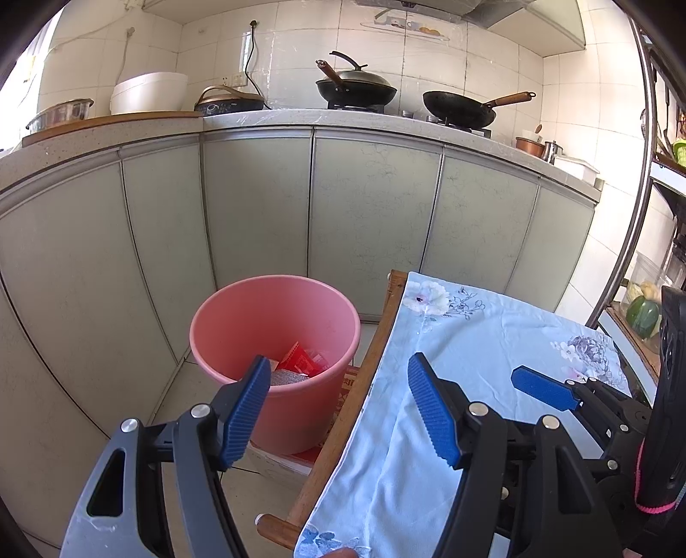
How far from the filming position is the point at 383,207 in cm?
79.6

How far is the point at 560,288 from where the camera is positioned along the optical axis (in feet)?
2.965

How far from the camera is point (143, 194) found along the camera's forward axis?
0.486 m

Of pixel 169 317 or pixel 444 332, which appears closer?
pixel 444 332

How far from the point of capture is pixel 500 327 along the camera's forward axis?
0.366m

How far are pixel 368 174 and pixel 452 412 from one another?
2.539 ft

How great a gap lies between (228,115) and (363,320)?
0.892 meters

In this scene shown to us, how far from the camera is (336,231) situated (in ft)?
2.788

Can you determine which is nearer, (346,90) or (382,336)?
(382,336)

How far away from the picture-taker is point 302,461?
0.390m

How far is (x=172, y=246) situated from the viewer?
654mm

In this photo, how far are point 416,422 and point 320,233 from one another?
71.7 centimetres

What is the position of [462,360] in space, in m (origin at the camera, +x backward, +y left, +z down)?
(-0.309, -0.156, 0.089)

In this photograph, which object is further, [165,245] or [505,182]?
[505,182]

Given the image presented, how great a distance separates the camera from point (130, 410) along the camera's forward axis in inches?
18.14

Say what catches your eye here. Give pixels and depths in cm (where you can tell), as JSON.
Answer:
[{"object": "lidded wok", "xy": [356, 88], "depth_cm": 74.3}, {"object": "metal bowl", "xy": [60, 114]}, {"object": "pink bucket", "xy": [275, 326], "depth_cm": 44.9}, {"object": "table", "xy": [343, 425], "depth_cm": 22.3}, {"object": "red wrapper", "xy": [300, 361], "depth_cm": 44.3}, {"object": "grey-green cabinet doors", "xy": [369, 215], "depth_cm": 81.3}]

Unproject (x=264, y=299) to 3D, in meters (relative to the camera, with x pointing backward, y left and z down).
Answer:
(-0.421, 0.125, 0.014)

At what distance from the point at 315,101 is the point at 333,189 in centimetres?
70.6
